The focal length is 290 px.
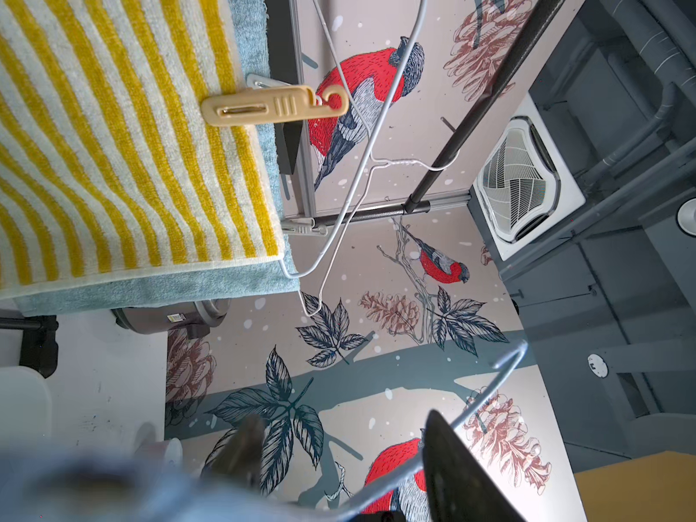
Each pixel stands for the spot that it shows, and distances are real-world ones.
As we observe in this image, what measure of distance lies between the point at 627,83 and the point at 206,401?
2.532 m

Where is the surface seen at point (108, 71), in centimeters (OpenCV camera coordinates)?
(-11.3, -8.3, 13.4)

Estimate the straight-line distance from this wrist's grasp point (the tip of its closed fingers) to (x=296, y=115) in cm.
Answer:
12.7

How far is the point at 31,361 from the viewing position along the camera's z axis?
1.241ft

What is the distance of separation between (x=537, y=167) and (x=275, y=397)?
2.291m

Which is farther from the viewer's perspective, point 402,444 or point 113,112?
point 402,444

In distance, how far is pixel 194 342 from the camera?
0.802 meters

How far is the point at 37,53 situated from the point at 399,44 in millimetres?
533

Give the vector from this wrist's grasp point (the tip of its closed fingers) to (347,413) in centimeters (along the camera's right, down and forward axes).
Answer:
(-0.1, 30.4, 63.9)

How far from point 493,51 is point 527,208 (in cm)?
202.1

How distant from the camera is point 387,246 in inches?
35.97

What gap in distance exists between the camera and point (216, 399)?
2.461ft

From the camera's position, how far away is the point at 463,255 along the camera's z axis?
2.945ft

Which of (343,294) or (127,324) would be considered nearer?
(127,324)

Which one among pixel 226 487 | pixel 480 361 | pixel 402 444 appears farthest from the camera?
pixel 480 361

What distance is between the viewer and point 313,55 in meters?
0.504

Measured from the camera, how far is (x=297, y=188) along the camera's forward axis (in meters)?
0.795

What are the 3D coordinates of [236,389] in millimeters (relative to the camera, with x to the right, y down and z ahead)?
(-288, 311, 757)

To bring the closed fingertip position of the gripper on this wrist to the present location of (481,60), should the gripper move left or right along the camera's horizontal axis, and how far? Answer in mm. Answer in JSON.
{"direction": "right", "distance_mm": 268}

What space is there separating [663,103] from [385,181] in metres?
1.604

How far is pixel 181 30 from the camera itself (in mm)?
128

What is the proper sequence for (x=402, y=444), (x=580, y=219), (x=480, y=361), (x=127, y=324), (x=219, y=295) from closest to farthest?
1. (x=219, y=295)
2. (x=127, y=324)
3. (x=402, y=444)
4. (x=480, y=361)
5. (x=580, y=219)

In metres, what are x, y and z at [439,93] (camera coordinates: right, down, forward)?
(0.196, -0.339, 0.632)

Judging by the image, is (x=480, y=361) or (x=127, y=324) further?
(x=480, y=361)

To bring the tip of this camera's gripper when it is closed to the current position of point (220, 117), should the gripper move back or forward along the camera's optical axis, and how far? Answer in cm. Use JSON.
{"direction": "forward", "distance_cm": 5.3}

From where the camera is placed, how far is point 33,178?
158 mm

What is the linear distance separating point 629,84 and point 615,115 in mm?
166
